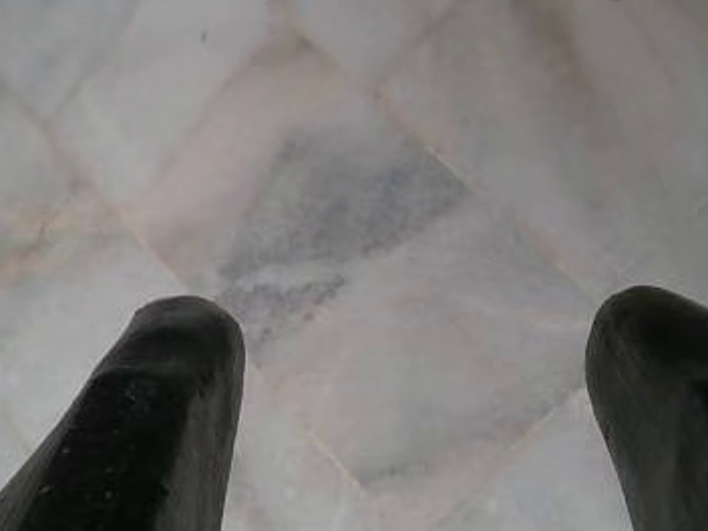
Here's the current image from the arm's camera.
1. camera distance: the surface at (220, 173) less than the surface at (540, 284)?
no
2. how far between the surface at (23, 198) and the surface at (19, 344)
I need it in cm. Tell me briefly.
approx 15.2 cm
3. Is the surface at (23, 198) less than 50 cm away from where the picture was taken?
no
